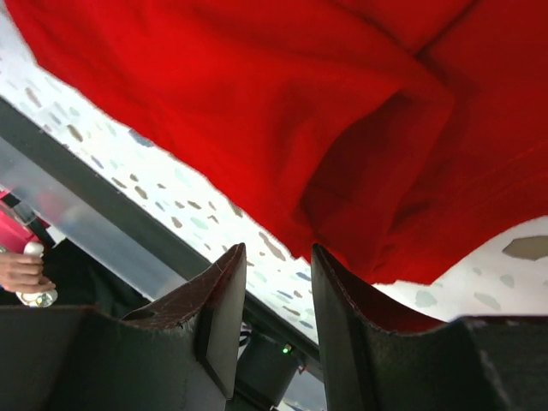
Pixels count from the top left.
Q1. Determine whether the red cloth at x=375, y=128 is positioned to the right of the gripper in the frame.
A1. yep

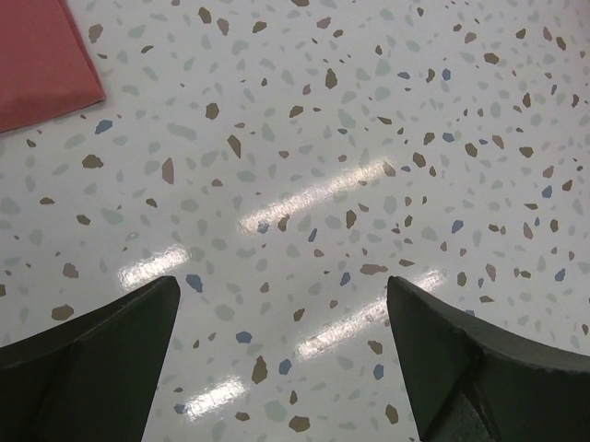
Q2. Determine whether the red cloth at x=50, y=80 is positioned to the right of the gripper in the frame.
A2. nope

